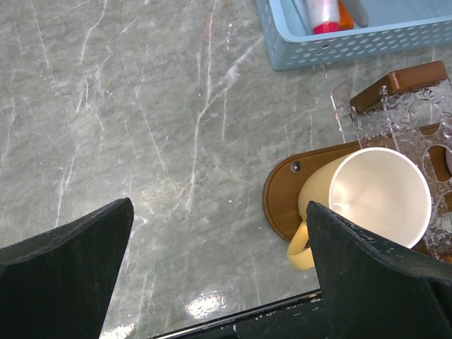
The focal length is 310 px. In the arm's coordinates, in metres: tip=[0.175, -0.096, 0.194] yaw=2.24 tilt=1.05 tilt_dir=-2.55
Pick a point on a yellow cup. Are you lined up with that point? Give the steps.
Yellow cup: at (369, 186)
Going straight down, the gripper lands at: (201, 213)
Offset right in the image ≈ 0.154 m
Offset up in the image ≈ 0.025 m
Image right, in the arm's axes = (cos(yaw), sin(yaw)) = (cos(2.24), sin(2.24)) = (-0.620, 0.784)
Image up, in the arm's axes = (-sin(yaw), cos(yaw)) = (-0.784, -0.620)
Move = offset right · image right + offset up · image up = 0.154 · (-0.620, 0.784) + 0.025 · (-0.784, -0.620) = (-0.115, 0.105) m
Target = tip + move = (0.175, -0.096) + (-0.115, 0.105) = (0.060, 0.009) m
Length of the move = √((-0.115)² + 0.105²) = 0.156 m
Lined up (within 0.02 m)? 0.156 ≥ 0.02, so no
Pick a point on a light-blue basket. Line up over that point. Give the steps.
Light-blue basket: at (413, 24)
Going straight down, the gripper lands at: (201, 213)
Offset right in the image ≈ 0.199 m
Offset up in the image ≈ 0.186 m
Image right, in the arm's axes = (cos(yaw), sin(yaw)) = (cos(2.24), sin(2.24)) = (-0.620, 0.784)
Image up, in the arm's axes = (-sin(yaw), cos(yaw)) = (-0.784, -0.620)
Move = offset right · image right + offset up · image up = 0.199 · (-0.620, 0.784) + 0.186 · (-0.784, -0.620) = (-0.269, 0.041) m
Target = tip + move = (0.175, -0.096) + (-0.269, 0.041) = (-0.094, -0.055) m
Length of the move = √((-0.269)² + 0.041²) = 0.272 m
Already lined up (within 0.02 m)? 0.272 ≥ 0.02, so no
